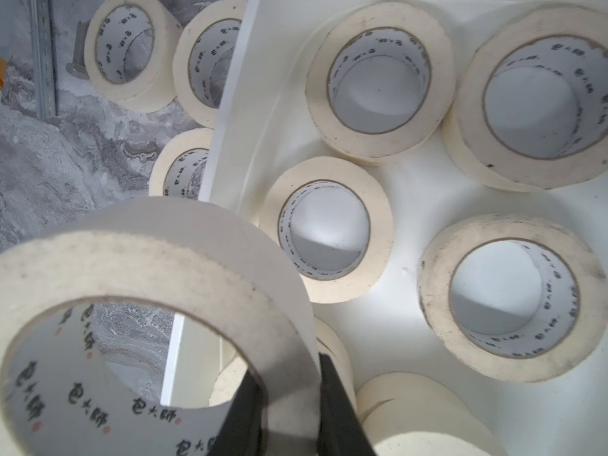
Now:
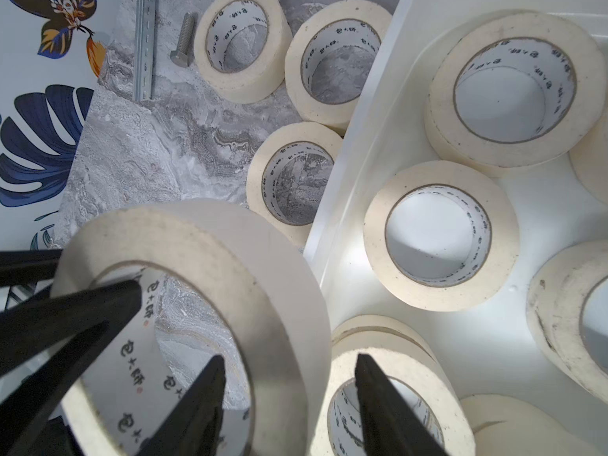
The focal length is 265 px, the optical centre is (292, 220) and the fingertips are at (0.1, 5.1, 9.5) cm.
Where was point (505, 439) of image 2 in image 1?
[393, 417]
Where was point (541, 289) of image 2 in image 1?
[422, 269]
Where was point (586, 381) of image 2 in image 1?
[457, 351]
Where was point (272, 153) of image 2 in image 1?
[170, 163]
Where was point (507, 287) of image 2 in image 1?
[397, 271]
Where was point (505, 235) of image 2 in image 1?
[381, 223]
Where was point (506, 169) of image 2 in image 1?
[379, 159]
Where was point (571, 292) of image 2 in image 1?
[440, 271]
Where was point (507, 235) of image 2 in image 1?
[383, 223]
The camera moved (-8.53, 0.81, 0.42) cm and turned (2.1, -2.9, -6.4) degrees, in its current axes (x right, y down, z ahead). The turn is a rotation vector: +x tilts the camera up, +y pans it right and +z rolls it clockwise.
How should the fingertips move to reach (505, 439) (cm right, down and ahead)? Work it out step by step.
In image 1: (393, 417)
Lens distortion: small
Corrected for the turn = (393, 417) rotated by (-2.1, 2.9, 6.4) degrees = (387, 448)
Shift in x = 387 − 505 = -118 px
Pixels from centre = 387 − 292 = 95 px
Depth = (focal length × move right − pixels from centre × move ahead) ÷ shift = (265 × (-8.53) − 95 × 0.42) ÷ (-118) = (-2260.45 − 39.9) ÷ (-118) = -2300.35 ÷ (-118) = 19.5 cm
Right of the camera ≈ 15.7 cm
Down from the camera ≈ 15.1 cm
From the fingertips = (right, down, depth) − fingertips = (15.7, 15.1, 19.5) − (0.1, 5.1, 9.5) = (15.6, 10.0, 10.0) cm
Between the fingers? no
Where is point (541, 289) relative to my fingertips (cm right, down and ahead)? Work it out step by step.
In image 1: (422, 269)
Lens distortion: small
Corrected for the turn = (422, 269) rotated by (-2.1, 2.9, 6.4) degrees = (433, 296)
Shift in x = 433 − 541 = -108 px
Pixels from centre = 433 − 292 = 141 px
Depth = (focal length × move right − pixels from centre × move ahead) ÷ shift = (265 × (-8.53) − 141 × 0.42) ÷ (-108) = (-2260.45 − 59.22) ÷ (-108) = -2319.67 ÷ (-108) = 21.5 cm
Right of the camera ≈ 20.3 cm
Down from the camera ≈ 5.2 cm
From the fingertips = (right, down, depth) − fingertips = (20.3, 5.2, 21.5) − (0.1, 5.1, 9.5) = (20.2, 0.1, 12.0) cm
Between the fingers? no
